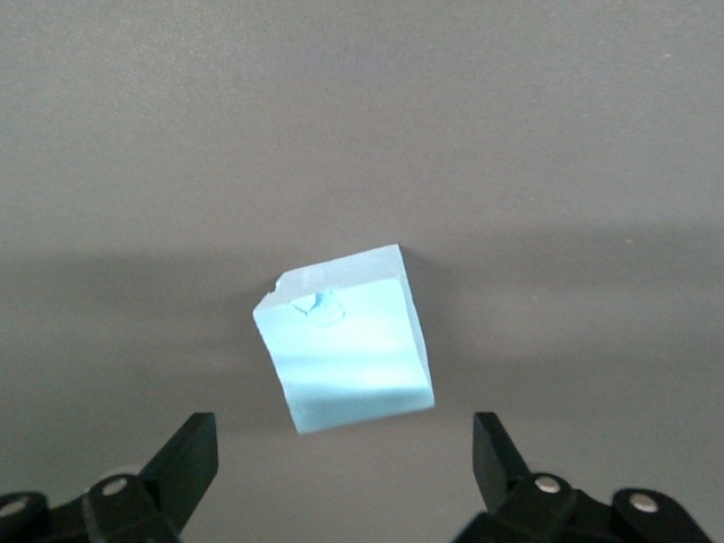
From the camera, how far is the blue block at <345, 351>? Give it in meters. Roughly 0.176 meters.
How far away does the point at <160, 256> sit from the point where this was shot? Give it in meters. Roughly 0.229 meters.
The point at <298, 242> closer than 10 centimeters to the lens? No.
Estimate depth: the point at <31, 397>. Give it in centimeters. Roughly 25.5 centimeters.
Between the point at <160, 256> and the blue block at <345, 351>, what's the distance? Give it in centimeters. Roughly 12.0 centimeters.
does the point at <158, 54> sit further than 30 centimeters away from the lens No.
